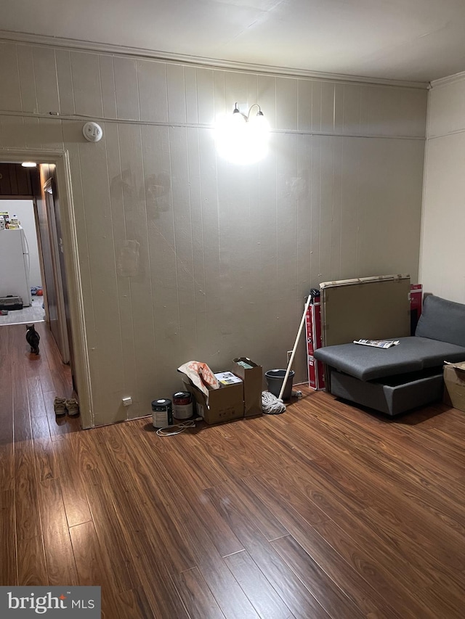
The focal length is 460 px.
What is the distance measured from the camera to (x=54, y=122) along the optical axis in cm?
294

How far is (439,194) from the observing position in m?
4.23

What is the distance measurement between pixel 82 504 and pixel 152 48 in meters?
2.86

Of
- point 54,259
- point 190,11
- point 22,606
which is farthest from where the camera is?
point 54,259

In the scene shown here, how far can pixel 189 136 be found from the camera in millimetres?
3346

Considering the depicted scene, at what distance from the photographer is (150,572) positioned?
6.45ft

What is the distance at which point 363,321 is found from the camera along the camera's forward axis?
4.04 metres

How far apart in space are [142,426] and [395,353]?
2024 mm

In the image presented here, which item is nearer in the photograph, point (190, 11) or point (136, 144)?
point (190, 11)

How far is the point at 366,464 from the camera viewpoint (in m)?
2.79

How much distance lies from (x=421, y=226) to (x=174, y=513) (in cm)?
352

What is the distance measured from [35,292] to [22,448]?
7.43m

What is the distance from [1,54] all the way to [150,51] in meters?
0.92

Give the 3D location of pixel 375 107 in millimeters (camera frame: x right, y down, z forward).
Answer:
(1261, -1775, 4016)

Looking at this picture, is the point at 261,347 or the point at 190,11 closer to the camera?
the point at 190,11

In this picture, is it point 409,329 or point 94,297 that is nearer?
point 94,297

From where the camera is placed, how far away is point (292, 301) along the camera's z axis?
395 centimetres

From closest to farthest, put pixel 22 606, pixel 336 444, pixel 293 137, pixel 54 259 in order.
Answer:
pixel 22 606 → pixel 336 444 → pixel 293 137 → pixel 54 259

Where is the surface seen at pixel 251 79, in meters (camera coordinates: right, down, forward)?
(0.14, -1.76, 3.49)

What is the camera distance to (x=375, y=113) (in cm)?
403

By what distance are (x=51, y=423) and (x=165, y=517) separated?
1.53m

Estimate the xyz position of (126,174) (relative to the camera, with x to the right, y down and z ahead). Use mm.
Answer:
(-739, -945, 3195)

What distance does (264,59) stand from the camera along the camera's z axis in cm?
333
